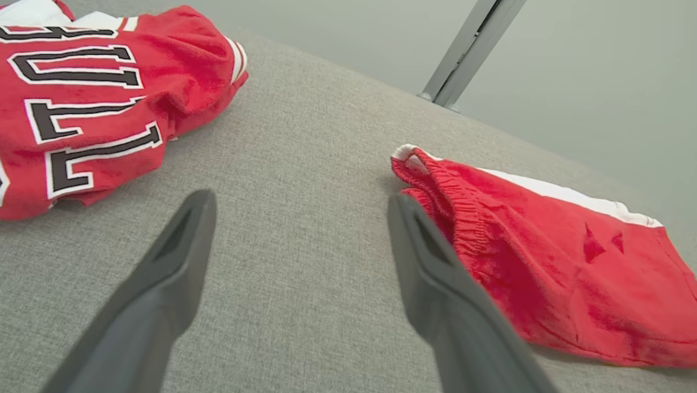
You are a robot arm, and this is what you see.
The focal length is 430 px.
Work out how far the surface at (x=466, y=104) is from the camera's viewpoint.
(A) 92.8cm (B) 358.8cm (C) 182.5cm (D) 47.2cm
(A)
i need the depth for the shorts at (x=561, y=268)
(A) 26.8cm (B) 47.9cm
(A)
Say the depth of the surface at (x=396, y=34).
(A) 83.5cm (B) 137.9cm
(A)
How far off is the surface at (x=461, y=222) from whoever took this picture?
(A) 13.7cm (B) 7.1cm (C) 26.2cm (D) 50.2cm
(C)
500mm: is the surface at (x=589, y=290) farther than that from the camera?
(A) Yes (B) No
(B)
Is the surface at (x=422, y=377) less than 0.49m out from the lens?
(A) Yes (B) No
(A)
